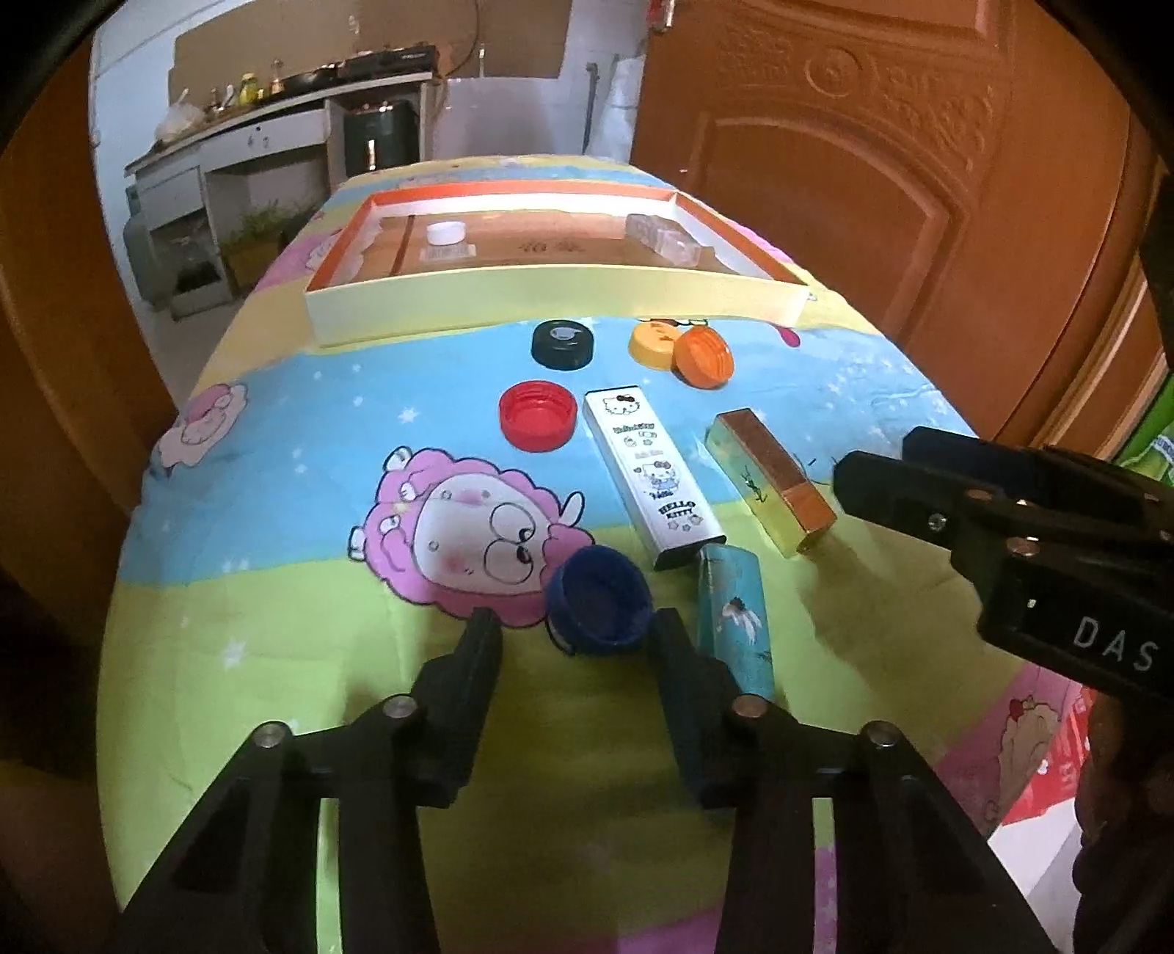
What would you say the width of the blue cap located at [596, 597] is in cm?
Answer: 2.9 cm.
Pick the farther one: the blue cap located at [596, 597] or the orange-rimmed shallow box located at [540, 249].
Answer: The orange-rimmed shallow box.
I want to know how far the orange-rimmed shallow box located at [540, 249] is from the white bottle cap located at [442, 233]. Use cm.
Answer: 7.9 cm.
